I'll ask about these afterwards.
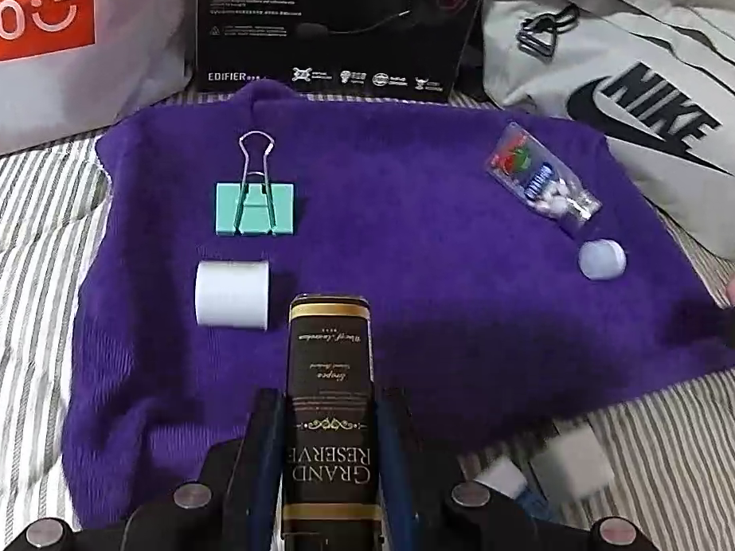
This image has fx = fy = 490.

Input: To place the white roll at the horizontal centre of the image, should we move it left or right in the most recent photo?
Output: right
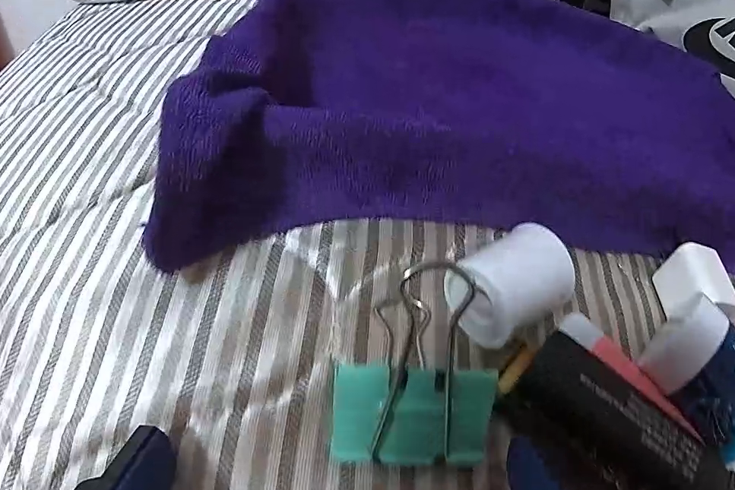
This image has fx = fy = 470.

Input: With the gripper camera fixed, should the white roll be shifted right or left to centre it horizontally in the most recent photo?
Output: left
